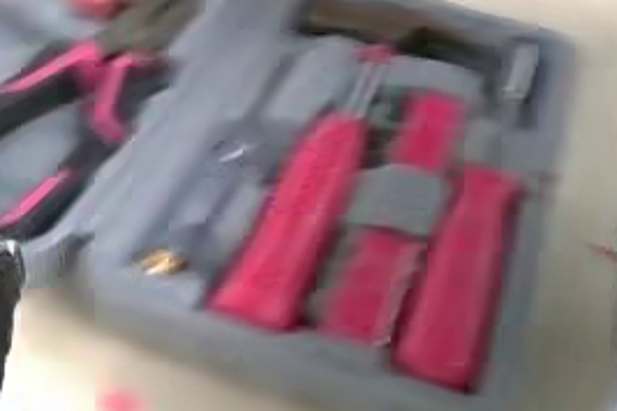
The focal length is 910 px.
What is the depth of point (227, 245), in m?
0.262
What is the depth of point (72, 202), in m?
0.267
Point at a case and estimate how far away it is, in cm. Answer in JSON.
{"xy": [250, 79], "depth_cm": 31.9}
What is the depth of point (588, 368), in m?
0.250
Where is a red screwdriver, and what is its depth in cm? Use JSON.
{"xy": [266, 287], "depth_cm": 24.0}
